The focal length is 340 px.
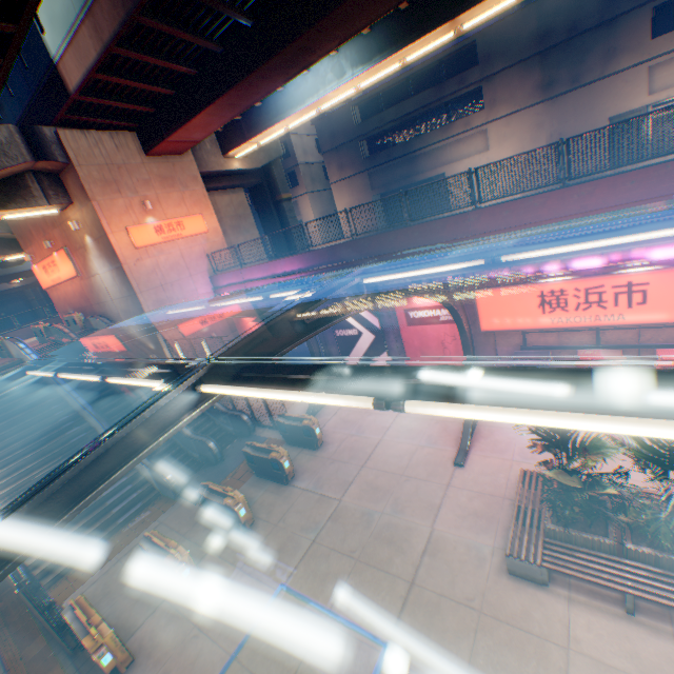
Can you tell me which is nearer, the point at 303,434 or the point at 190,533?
the point at 190,533

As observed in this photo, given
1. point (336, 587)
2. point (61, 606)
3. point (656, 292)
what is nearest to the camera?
point (336, 587)

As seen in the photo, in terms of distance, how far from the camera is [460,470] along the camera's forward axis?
10453mm

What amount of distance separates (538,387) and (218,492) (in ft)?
36.9

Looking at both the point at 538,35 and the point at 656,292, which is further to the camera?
the point at 538,35

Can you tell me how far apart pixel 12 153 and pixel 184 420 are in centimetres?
1759

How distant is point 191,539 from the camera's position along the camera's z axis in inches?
431

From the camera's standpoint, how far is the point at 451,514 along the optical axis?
9.13 meters

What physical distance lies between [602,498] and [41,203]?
75.9 feet

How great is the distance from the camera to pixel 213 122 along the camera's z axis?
15.8 m

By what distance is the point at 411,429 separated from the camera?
13.0 m

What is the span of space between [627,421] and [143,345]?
2091cm

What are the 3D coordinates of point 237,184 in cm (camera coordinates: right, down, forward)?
(-718, -1099, 2433)

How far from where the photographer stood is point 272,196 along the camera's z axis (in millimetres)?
26828

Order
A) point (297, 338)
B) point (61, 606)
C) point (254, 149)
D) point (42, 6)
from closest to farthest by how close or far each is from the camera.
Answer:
1. point (297, 338)
2. point (61, 606)
3. point (42, 6)
4. point (254, 149)

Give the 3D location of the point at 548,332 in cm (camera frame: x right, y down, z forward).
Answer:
(714, -16, 1140)

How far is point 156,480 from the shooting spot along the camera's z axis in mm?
13312

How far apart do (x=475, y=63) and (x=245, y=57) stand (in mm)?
22842

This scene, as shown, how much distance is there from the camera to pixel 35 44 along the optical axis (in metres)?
13.0

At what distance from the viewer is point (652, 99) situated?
2164 centimetres

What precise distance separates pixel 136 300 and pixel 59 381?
16.3 feet

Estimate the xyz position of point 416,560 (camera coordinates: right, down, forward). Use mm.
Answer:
(1945, 5473, 8242)

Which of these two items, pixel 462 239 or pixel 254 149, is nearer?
pixel 462 239
